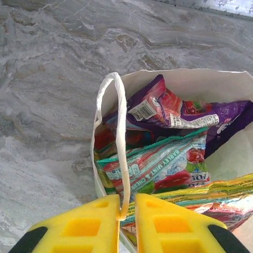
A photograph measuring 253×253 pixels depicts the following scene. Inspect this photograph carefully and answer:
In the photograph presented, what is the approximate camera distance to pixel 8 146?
0.368 metres

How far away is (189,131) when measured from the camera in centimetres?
24.7

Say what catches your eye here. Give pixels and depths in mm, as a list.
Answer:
- orange-yellow packet (236, 187): 151 mm
- purple packet (226, 113): 234 mm
- teal-green packet (163, 165): 231 mm

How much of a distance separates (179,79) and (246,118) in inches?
3.68

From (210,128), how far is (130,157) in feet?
0.330

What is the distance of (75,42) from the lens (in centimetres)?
46.1

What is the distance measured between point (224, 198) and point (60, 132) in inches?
12.75

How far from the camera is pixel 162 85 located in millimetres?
204

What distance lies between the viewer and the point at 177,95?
251 millimetres

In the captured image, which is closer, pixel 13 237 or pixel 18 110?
pixel 13 237

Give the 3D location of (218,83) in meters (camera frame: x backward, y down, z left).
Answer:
(-0.233, -0.048, -0.103)

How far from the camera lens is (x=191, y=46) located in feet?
1.838

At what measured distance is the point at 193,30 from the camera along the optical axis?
22.79 inches

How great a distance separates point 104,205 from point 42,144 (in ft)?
1.121

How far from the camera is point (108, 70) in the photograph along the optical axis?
1.533 feet

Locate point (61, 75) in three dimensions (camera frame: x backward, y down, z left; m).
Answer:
(-0.432, -0.108, 0.136)

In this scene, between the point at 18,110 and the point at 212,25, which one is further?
the point at 212,25

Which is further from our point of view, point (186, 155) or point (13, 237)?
point (13, 237)
